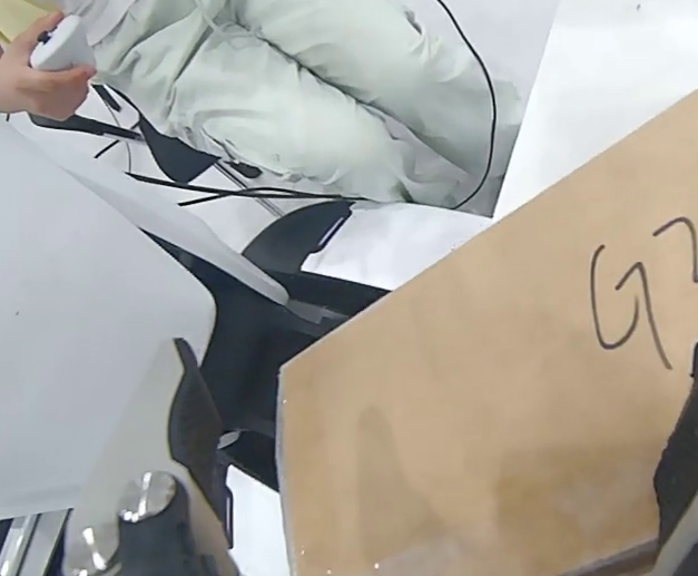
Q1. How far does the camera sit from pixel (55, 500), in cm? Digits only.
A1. 36.9

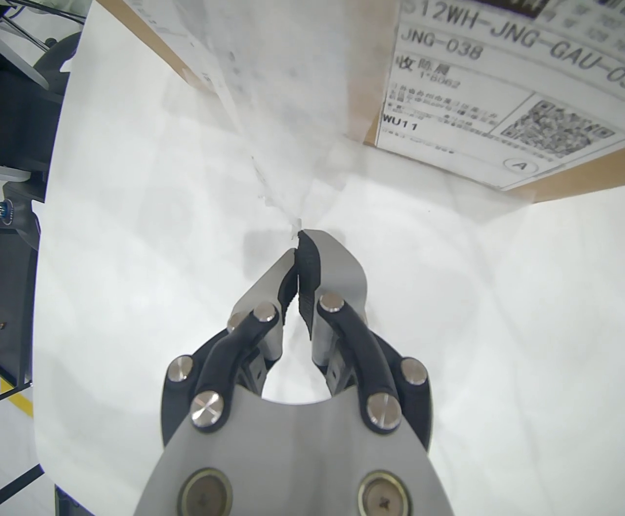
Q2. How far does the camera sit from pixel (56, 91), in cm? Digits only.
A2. 44.7

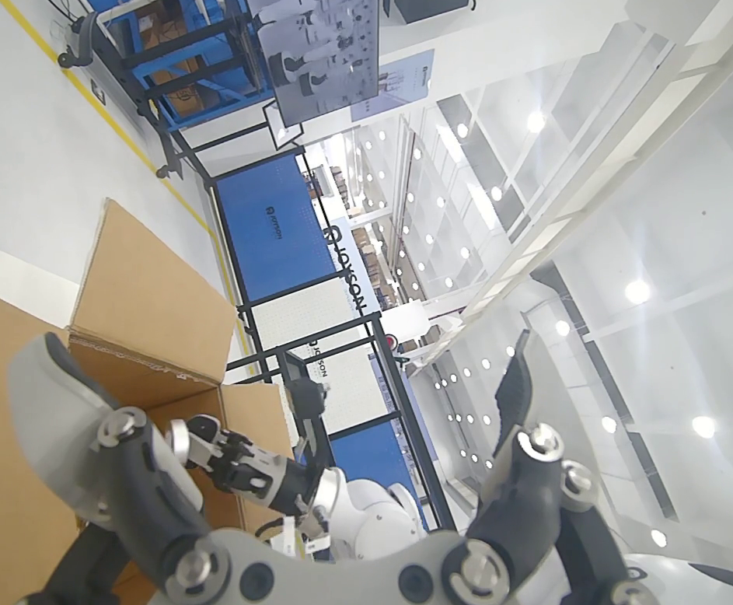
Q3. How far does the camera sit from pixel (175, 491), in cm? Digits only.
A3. 6.9

